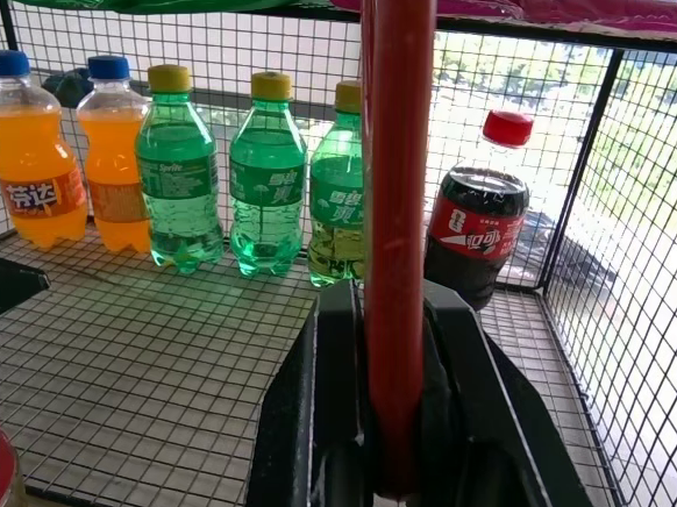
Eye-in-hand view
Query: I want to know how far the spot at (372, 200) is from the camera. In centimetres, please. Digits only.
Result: 5.8
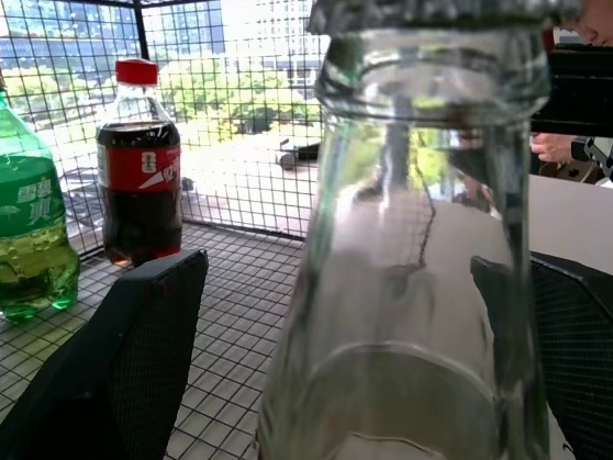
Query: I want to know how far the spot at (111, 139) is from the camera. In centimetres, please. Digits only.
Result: 31.2
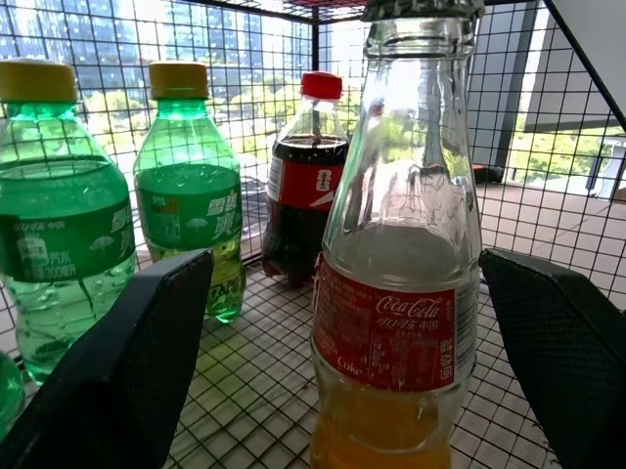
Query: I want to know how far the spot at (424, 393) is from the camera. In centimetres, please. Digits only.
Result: 11.2
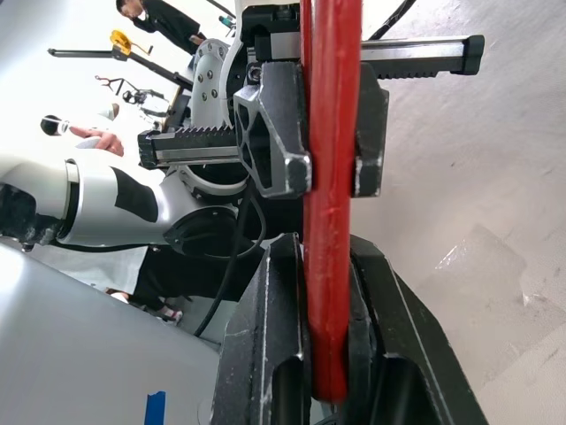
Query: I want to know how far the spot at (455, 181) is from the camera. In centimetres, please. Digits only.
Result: 19.1
